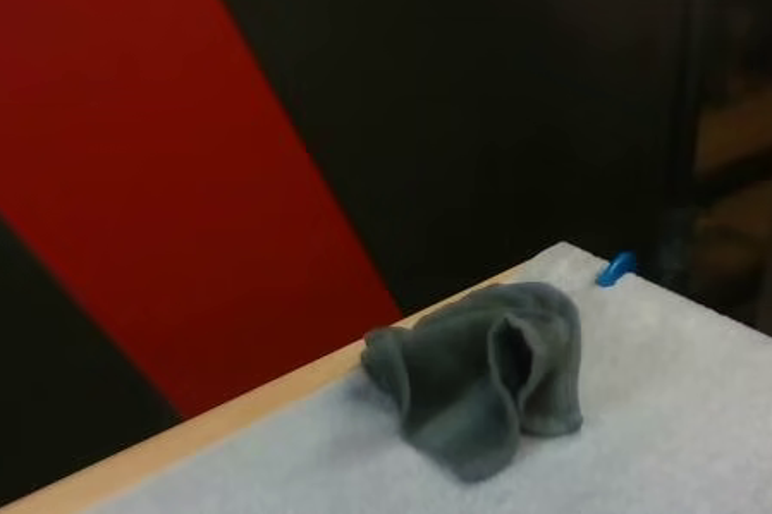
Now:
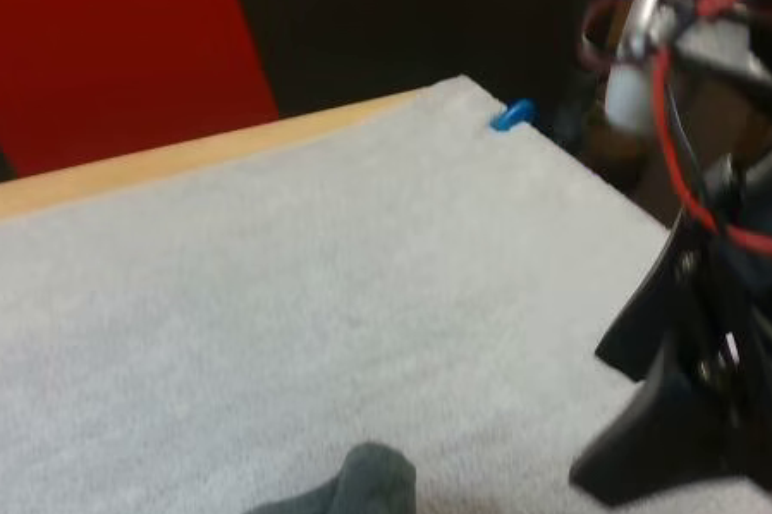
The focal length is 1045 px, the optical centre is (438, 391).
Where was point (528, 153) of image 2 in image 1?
[638, 301]
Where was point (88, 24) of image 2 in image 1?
[217, 265]
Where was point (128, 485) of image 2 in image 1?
out of view
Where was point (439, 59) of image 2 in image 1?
[537, 220]
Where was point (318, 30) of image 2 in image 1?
[421, 221]
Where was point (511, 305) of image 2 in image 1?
[649, 453]
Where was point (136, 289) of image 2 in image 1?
[294, 506]
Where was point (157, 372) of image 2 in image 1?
out of view
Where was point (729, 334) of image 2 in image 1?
moved
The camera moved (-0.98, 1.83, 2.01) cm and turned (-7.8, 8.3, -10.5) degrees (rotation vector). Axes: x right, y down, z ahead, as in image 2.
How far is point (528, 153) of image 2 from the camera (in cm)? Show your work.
Same point in image 1: (638, 301)
Lens distortion: small
Corrected for the turn = (638, 301) rotated by (7.8, -8.3, 10.5) degrees = (513, 183)
Shift in y = 183 - 153 = 30 px
Pixels from centre = 183 - 391 = -208 px
Depth = (focal length · move down - pixels from centre · move ahead) / shift = (1045 · 1.83 - (-208) · 2.01) / 30 = (1912.35 - (-418.08)) / 30 = 2330.43 / 30 = 77.7 cm
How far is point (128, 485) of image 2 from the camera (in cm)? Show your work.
Same point in image 1: out of view, so can't triangulate
Estimated depth ≈ 51.4 cm
